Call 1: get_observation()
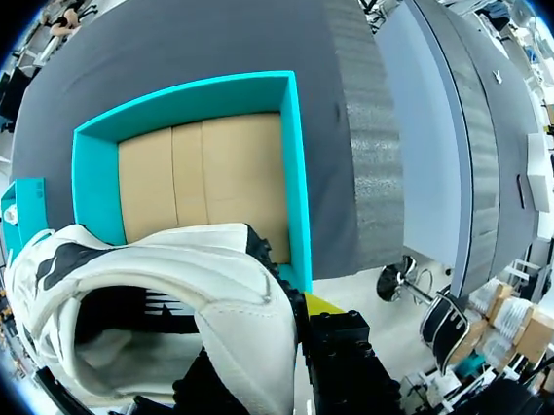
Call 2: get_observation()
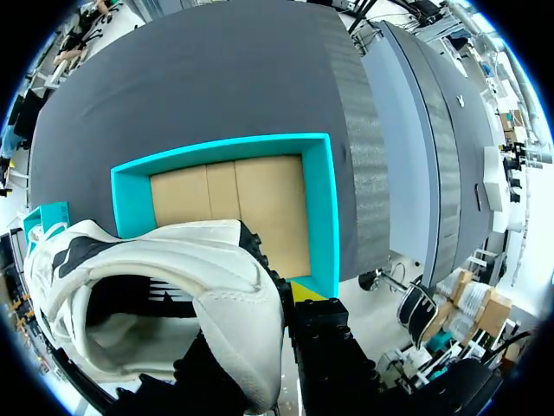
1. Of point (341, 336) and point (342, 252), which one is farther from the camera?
point (342, 252)
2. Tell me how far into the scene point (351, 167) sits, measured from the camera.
16.2 inches
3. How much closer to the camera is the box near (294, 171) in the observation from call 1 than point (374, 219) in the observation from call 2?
7.4 inches
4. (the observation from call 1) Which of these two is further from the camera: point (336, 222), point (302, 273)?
point (336, 222)
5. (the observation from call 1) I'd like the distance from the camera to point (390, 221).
15.3 inches
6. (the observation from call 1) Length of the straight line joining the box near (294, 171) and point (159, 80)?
14.6 inches
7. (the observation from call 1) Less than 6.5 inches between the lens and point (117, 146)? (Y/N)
N
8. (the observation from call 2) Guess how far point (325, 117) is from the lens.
15.3 inches
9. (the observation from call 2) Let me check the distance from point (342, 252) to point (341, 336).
16.0 inches
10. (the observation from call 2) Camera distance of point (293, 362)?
55.5 inches
